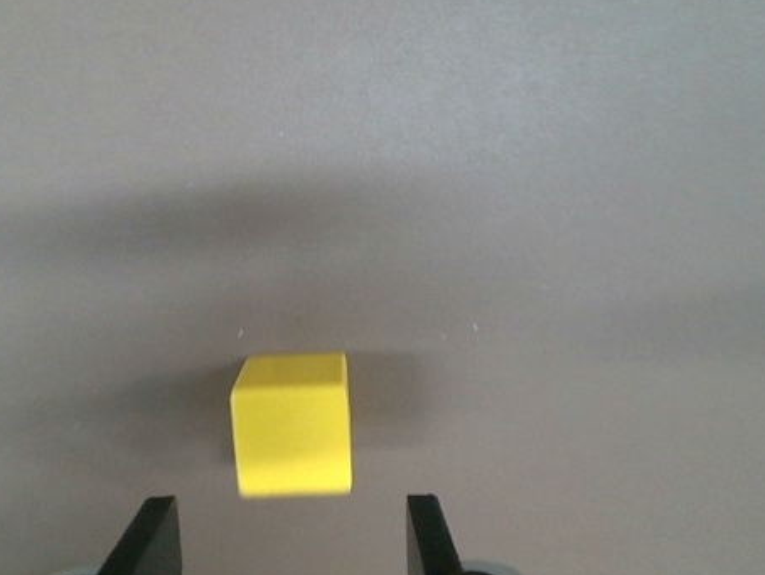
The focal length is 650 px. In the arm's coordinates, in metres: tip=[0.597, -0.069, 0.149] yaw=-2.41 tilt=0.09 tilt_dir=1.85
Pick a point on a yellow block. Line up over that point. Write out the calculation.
Yellow block: at (290, 397)
Going straight down, the gripper lands at: (318, 369)
Error right in the picture ≈ -0.011 m
Error up in the picture ≈ -0.008 m
Picture right, in the arm's axes = (cos(yaw), sin(yaw)) = (cos(-2.41), sin(-2.41)) = (-0.744, -0.668)
Picture up, in the arm's axes = (-sin(yaw), cos(yaw)) = (0.668, -0.744)
Move = error right × picture right + error up × picture up = -0.011 × (-0.744, -0.668) + (-0.008) × (0.668, -0.744) = (0.003, 0.013) m
New position = tip + move = (0.597, -0.069) + (0.003, 0.013) = (0.600, -0.056) m
Length of the move = √(0.003² + 0.013²) = 0.013 m
Already lined up (within 0.02 m)? 0.013 < 0.02, so yes
